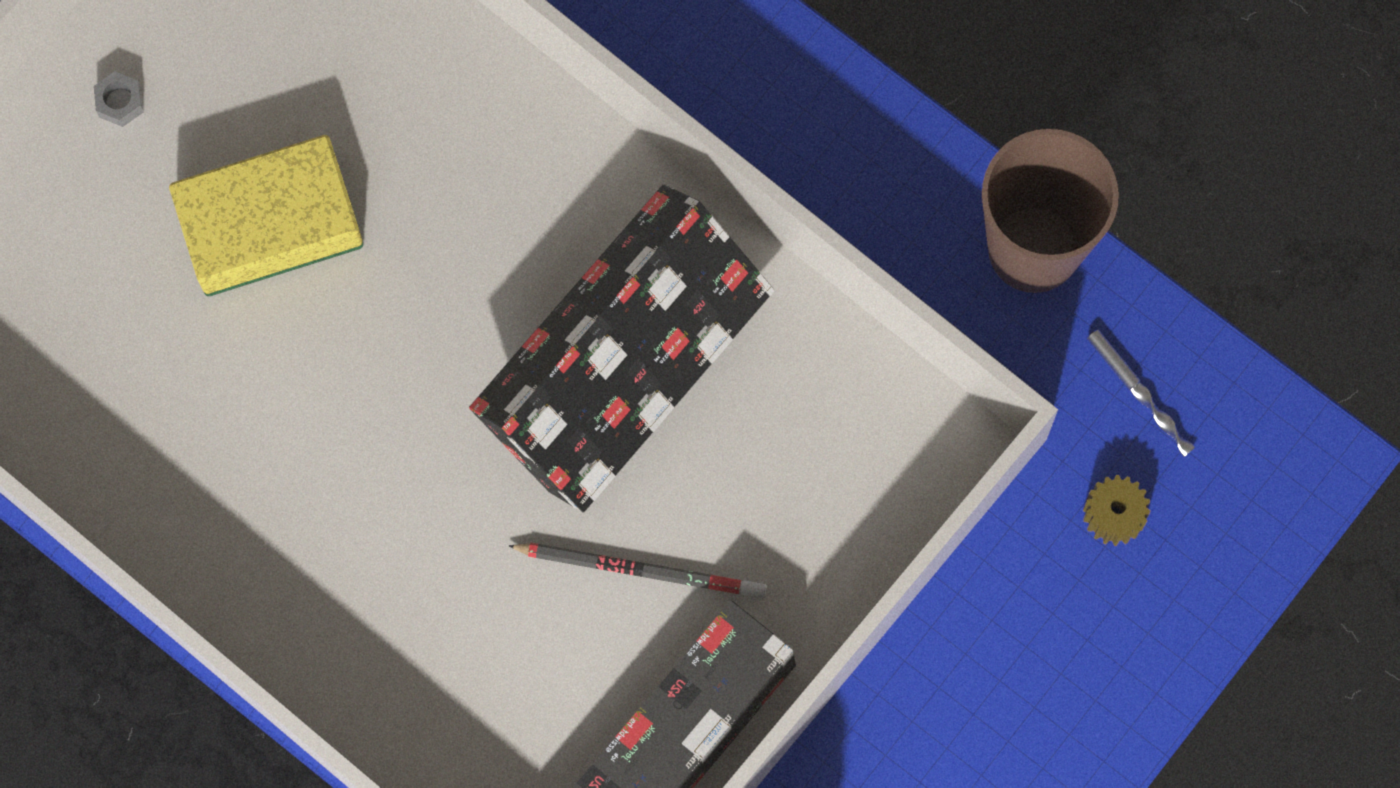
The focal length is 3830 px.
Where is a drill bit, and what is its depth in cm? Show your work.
Pixel: (1137, 388)
Endpoints: (1092, 333), (1189, 452)
Span in the image = √((1189 − 1092)² + (452 − 333)²) = 154 px
Actual span ≈ 8.7 cm
Depth = focal length × actual span / span in the image = 3830 × 8.7 / 154 = 216.4 cm
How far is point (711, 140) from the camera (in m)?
2.12
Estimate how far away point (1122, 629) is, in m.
2.13
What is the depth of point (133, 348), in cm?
217.1
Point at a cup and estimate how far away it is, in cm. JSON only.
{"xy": [1046, 207], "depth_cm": 218.2}
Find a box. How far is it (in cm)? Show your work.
Pixel: (622, 347)
Endpoints: (522, 464), (725, 231)
Span in the image = √((725 − 522)² + (464 − 231)²) = 309 px
Actual span ≈ 17.1 cm
Depth = focal length × actual span / span in the image = 3830 × 17.1 / 309 = 212.0 cm
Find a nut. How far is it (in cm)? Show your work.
Pixel: (111, 86)
Endpoints: (116, 72), (121, 126)
Span in the image = √((121 − 116)² + (126 − 72)²) = 54 px
Actual span ≈ 3.2 cm
Depth = focal length × actual span / span in the image = 3830 × 3.2 / 54 = 227.0 cm
